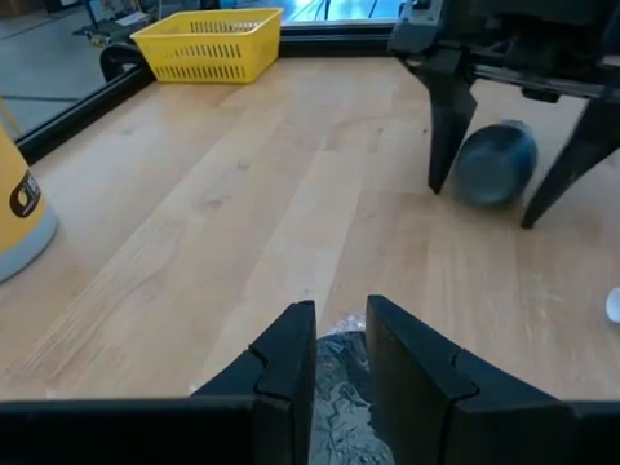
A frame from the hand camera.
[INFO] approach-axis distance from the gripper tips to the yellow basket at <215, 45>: 16 in
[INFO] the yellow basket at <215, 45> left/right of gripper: left
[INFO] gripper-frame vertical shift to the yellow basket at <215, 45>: up: 4 in
